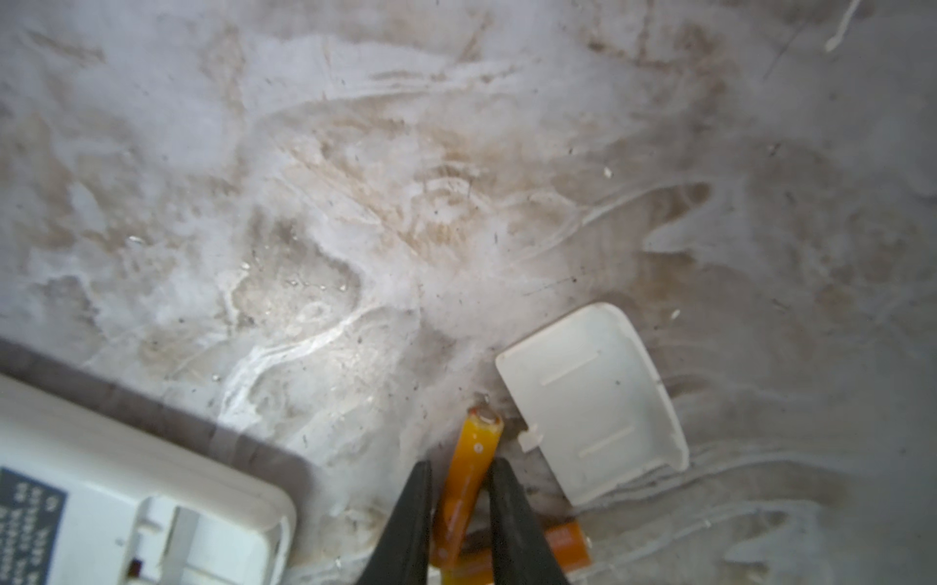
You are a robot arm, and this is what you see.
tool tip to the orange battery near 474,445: 1.6 centimeters
